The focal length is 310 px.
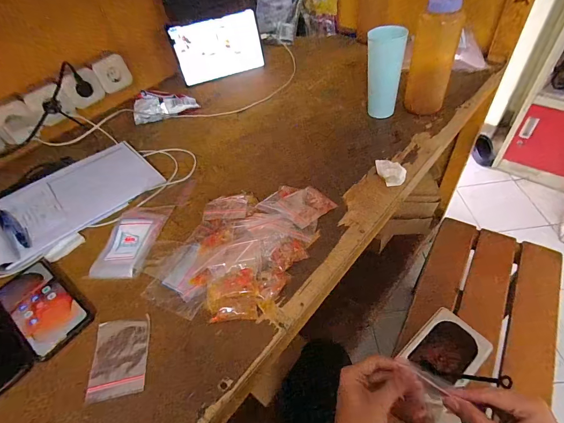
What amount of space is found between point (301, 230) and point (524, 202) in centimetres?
150.8

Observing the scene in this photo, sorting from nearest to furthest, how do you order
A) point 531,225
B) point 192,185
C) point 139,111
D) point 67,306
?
1. point 67,306
2. point 192,185
3. point 139,111
4. point 531,225

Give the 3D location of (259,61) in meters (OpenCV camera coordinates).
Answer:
(-0.066, -0.453, 0.939)

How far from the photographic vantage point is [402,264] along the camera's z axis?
44.19 inches

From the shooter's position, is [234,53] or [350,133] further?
[234,53]

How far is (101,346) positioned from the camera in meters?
0.43

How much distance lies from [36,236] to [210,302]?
0.38 metres

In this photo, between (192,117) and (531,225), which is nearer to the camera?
(192,117)

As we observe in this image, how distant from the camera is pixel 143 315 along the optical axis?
45.0 cm

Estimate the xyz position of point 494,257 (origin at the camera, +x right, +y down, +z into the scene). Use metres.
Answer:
(0.563, 0.121, 0.803)

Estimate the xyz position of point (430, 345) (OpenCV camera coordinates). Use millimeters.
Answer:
(314, 282, 642)

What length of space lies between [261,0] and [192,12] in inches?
8.56

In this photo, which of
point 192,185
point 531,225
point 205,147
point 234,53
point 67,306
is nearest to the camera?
point 67,306

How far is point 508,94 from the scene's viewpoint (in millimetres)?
1625

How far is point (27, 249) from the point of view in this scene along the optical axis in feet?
1.80

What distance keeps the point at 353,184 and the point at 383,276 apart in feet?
2.24

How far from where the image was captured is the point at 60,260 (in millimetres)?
528

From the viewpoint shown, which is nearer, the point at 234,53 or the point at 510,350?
the point at 510,350

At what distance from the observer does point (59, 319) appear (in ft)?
1.47

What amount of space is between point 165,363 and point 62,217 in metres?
0.37

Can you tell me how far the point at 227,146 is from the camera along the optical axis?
2.339 ft

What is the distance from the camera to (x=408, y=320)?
0.74 meters

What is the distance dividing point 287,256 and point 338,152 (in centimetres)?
28.9
